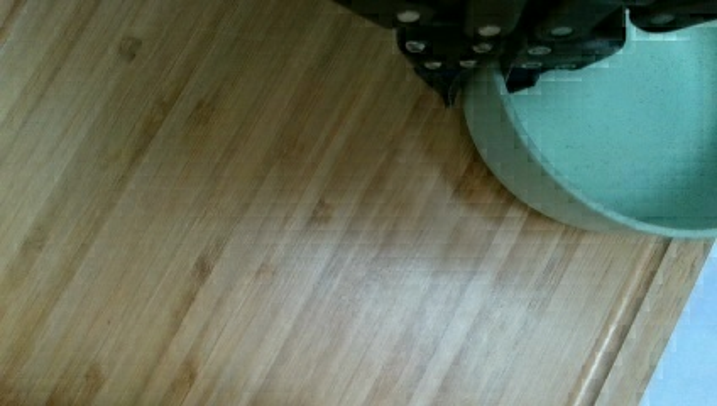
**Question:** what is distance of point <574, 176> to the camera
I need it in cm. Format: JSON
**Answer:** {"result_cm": 19.3}

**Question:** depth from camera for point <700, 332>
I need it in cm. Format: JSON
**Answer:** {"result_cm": 21.9}

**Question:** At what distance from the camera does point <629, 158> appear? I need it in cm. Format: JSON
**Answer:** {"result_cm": 19.5}

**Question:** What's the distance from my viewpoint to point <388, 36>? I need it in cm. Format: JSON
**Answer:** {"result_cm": 20.6}

